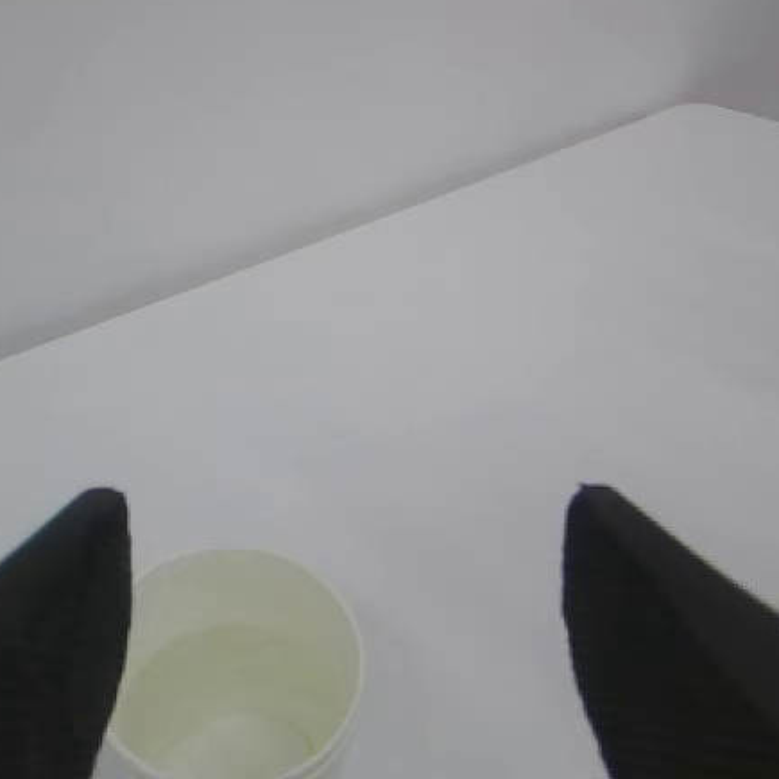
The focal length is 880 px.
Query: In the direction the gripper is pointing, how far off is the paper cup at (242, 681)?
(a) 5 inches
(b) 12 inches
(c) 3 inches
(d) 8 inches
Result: a
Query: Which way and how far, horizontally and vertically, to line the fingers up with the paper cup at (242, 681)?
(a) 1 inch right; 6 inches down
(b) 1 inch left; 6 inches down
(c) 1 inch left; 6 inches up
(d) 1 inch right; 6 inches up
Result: b
